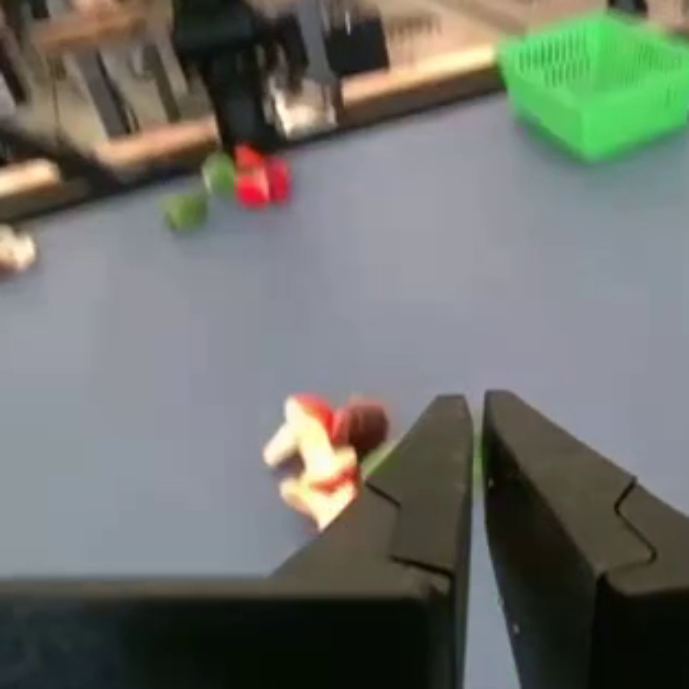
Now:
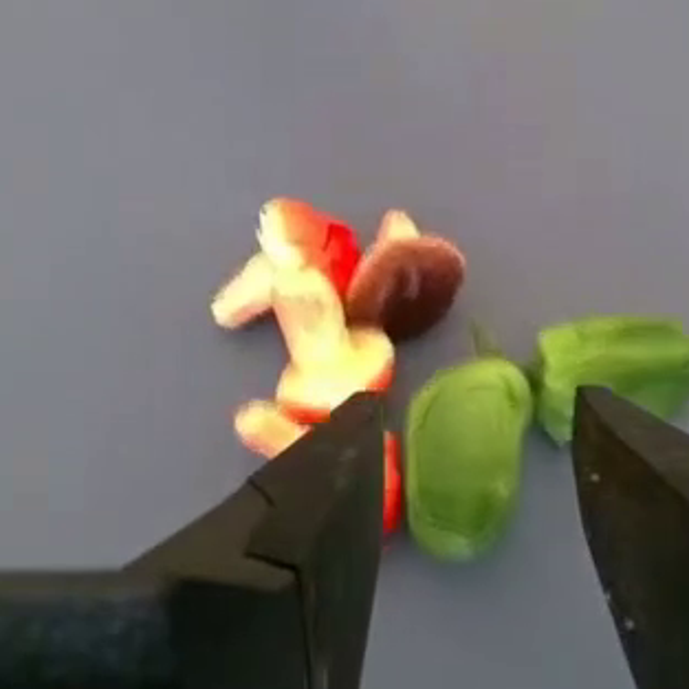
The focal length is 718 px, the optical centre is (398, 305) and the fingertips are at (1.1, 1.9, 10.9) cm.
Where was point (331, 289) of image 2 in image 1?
[324, 430]
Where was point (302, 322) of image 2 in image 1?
[311, 446]
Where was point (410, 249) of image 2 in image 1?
[360, 407]
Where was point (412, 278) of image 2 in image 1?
[362, 422]
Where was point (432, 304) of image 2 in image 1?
[374, 436]
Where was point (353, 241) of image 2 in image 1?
[332, 408]
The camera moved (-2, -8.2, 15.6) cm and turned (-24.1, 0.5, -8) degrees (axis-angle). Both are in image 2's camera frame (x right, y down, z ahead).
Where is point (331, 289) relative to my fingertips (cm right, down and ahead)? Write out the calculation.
Same point in image 1: (324, 430)
Lens distortion: small
Without the rotation = (324, 430) rotated by (24.1, -0.5, 8) degrees = (321, 112)
Shift in y = 112 - 289 = -177 px
Pixels from centre = 112 - 305 = -193 px
Depth = (focal length · move down - pixels from centre · move ahead) / shift = (718 · (-8.2) - (-193) · 15.6) / (-177) = (-5887.6 - (-3010.8)) / (-177) = -2876.8 / (-177) = 16.3 cm
Right of the camera = (x - centre x) · depth / focal length = (331 - 398) · 16.3 / 718 = -1.5 cm
Down from the camera = (y - centre y) · depth / focal length = (289 - 305) · 16.3 / 718 = -0.4 cm
Offset = (right, down, depth) - fingertips = (-1.5, -0.4, 16.3) - (1.1, 1.9, 10.9) = (-2.6, -2.3, 5.4) cm
Between the fingers? no
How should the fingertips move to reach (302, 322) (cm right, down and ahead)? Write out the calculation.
Same point in image 1: (311, 446)
Lens distortion: small
Without the rotation = (311, 446) rotated by (24.1, -0.5, 8) degrees = (306, 126)
Shift in y = 126 - 322 = -196 px
Pixels from centre = 126 - 305 = -179 px
Depth = (focal length · move down - pixels from centre · move ahead) / shift = (718 · (-8.2) - (-179) · 15.6) / (-196) = (-5887.6 - (-2792.4)) / (-196) = -3095.2 / (-196) = 15.8 cm
Right of the camera = (x - centre x) · depth / focal length = (302 - 398) · 15.8 / 718 = -2.1 cm
Down from the camera = (y - centre y) · depth / focal length = (322 - 305) · 15.8 / 718 = 0.4 cm
Offset = (right, down, depth) - fingertips = (-2.1, 0.4, 15.8) - (1.1, 1.9, 10.9) = (-3.2, -1.5, 4.9) cm
Between the fingers? no
